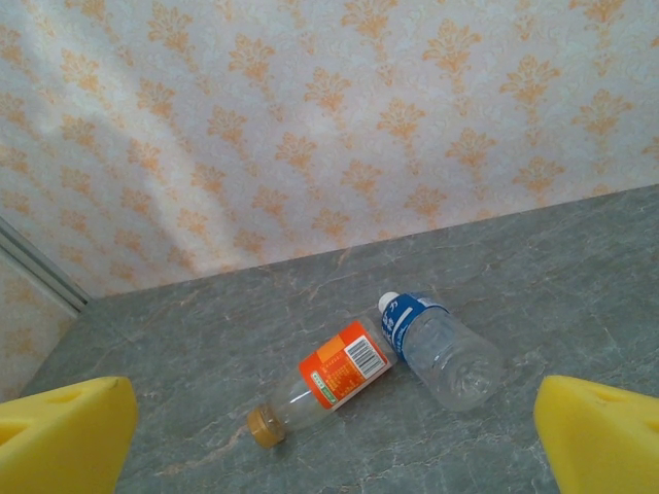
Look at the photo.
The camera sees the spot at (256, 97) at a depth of 48.9 cm.
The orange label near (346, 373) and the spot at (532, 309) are 20.3 cm apart.
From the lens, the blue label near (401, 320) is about 38.7 cm away.
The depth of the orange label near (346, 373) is 38.0 cm.
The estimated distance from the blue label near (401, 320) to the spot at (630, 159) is 34.7 cm.
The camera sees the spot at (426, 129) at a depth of 48.6 cm.
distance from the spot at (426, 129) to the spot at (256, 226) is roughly 29.5 cm
